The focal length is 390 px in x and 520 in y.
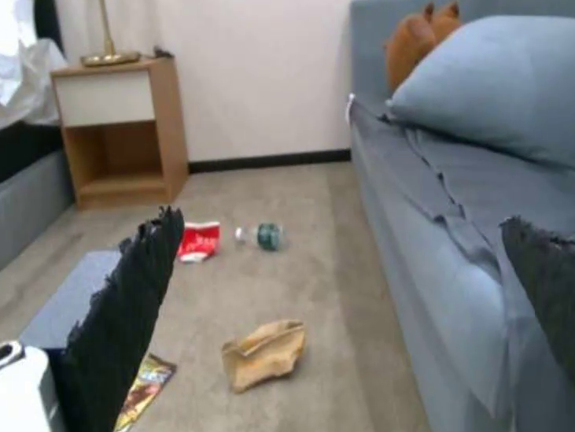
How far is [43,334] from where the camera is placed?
7.1cm

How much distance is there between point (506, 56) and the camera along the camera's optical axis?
31.15 inches

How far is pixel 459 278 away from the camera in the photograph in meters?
0.48

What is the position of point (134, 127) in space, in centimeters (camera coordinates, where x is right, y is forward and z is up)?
(-71.4, 183.7, 31.2)

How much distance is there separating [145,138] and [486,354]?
1.73 metres

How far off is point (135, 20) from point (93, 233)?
0.80m

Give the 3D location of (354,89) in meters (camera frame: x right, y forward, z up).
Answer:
(0.298, 1.677, 0.419)

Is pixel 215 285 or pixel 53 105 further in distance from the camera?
pixel 53 105

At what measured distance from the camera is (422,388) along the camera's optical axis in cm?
71.4

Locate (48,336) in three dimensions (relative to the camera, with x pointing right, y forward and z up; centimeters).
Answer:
(-4.2, 7.0, -1.6)

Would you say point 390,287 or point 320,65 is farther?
point 320,65

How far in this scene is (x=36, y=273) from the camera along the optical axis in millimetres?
1254

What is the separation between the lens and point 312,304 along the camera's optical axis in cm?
101.6

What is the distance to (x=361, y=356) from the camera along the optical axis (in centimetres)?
84.3

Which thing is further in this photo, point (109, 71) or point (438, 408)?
point (109, 71)

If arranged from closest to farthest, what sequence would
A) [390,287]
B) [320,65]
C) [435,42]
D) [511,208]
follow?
[511,208] → [390,287] → [435,42] → [320,65]

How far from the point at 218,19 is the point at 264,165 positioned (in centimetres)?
55.0

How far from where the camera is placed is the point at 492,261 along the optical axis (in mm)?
458

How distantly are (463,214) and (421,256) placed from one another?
0.269 ft

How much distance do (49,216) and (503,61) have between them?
160.6 cm

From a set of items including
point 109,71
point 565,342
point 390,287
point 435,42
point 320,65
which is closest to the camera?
point 565,342

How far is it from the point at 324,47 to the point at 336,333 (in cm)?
118.6

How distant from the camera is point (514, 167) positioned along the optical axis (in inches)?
28.48
